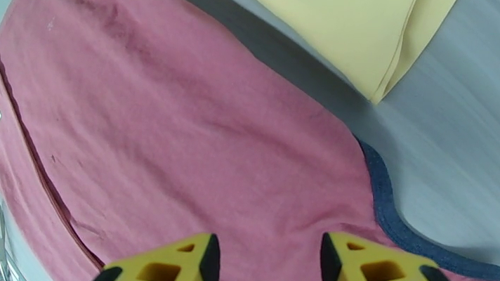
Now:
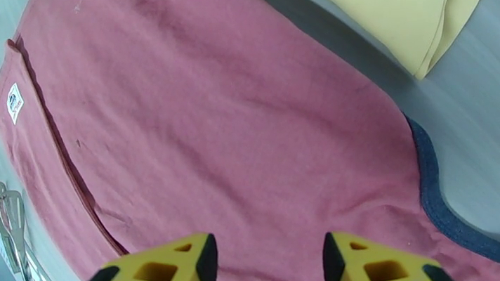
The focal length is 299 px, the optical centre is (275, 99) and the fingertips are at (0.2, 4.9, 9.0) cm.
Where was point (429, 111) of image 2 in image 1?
[386, 133]
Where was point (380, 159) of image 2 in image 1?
[334, 181]
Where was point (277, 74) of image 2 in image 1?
[235, 99]
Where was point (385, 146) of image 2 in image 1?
[338, 169]
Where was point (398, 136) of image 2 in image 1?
[350, 160]
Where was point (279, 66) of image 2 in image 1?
[238, 92]
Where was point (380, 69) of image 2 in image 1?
[336, 93]
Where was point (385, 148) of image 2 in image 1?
[338, 171]
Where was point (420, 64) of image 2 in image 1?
[375, 89]
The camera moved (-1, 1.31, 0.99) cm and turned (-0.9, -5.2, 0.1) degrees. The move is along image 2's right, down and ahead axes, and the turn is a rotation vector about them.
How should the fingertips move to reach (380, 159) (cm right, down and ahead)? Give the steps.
Same point in image 1: (334, 181)
Lens distortion: small
Corrected for the turn = (334, 181) rotated by (0.9, 5.2, -0.1) degrees = (363, 178)
Shift in y = 178 - 159 = 19 px
Pixels from centre = 178 - 99 = 79 px
Depth = (focal length * move down - pixels from centre * move ahead) / shift = (299 * 1.31 - 79 * 0.99) / 19 = (391.69 - 78.21) / 19 = 313.48 / 19 = 16.5 cm
Right of the camera: about 6.2 cm
Down from the camera: about 3.5 cm
Offset = (right, down, depth) - fingertips = (6.2, 3.5, 16.5) - (0.2, 4.9, 9.0) = (6.0, -1.4, 7.5) cm
Between the fingers? no
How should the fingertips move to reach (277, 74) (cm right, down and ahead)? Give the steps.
Same point in image 1: (235, 99)
Lens distortion: small
Corrected for the turn = (235, 99) rotated by (0.9, 5.2, -0.1) degrees = (262, 94)
Shift in y = 94 - 74 = 20 px
Pixels from centre = 94 - 99 = -5 px
Depth = (focal length * move down - pixels from centre * move ahead) / shift = (299 * 1.31 - (-5) * 0.99) / 20 = (391.69 - (-4.95)) / 20 = 396.64 / 20 = 19.8 cm
Right of the camera = (x - centre x) * depth / focal length = (277 - 275) * 19.8 / 299 = 0.1 cm
Down from the camera = (y - centre y) * depth / focal length = (74 - 99) * 19.8 / 299 = -1.7 cm
Offset = (right, down, depth) - fingertips = (0.1, -1.7, 19.8) - (0.2, 4.9, 9.0) = (-0.1, -6.6, 10.8) cm
Between the fingers? no
